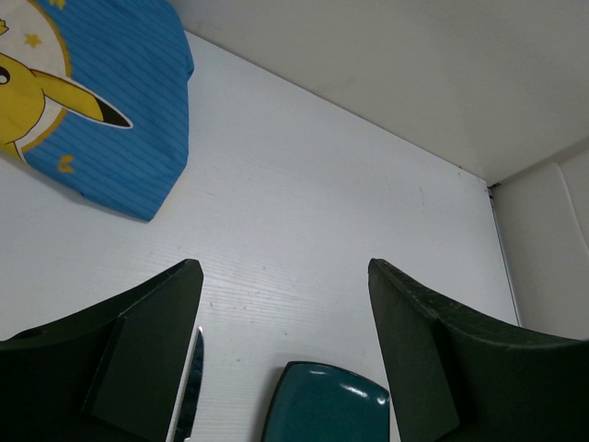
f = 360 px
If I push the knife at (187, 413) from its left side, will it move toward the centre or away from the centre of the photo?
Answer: toward the centre
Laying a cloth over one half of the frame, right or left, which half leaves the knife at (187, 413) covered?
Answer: left
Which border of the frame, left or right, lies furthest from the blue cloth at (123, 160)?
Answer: right
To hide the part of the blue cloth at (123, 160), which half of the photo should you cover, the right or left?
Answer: left
